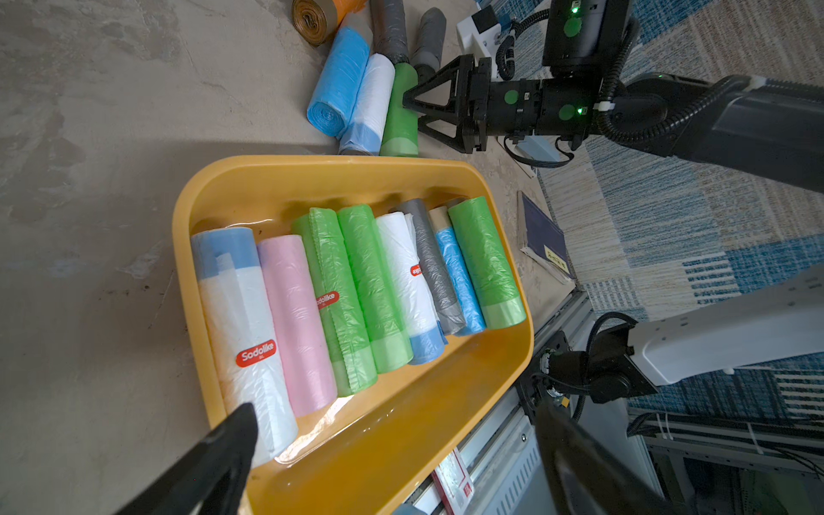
### Which piece, left or right, would the grey roll at [433, 267] land in if the picture were sliced top to bottom at a point between the white roll at [227, 265] and the grey roll at [433, 267]?
right

### With pixel x growing to the right, is the green roll at [473, 224]'s x-coordinate larger or smaller than the gripper's in the camera image?
larger

### Would the green roll at [473, 224] survive a crop that discards everything to the left of the gripper?
yes

### If the white roll at [227, 265] shifted slightly right in the frame, would the horizontal distance between the white roll at [227, 265] and the grey roll at [433, 267] shrink?
yes

